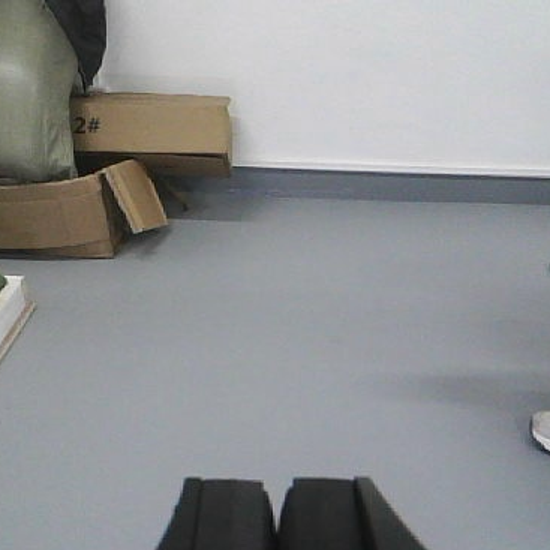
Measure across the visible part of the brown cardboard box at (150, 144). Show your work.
Physical size ≈ 23.8 cm
Edges: (150, 171), (152, 95)
Apparent size = √((152 - 150)² + (171 - 95)²) = 76 px
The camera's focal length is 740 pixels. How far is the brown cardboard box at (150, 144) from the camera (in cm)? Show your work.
Depth = focal length × physical size / apparent size = 740 × 23.8 / 76 = 231.7 cm
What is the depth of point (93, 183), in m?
2.12
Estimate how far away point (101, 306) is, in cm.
201.3
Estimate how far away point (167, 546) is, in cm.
11.5
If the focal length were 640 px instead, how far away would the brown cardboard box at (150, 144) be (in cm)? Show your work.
Depth = focal length × physical size / apparent size = 640 × 23.8 / 76 = 200.4 cm
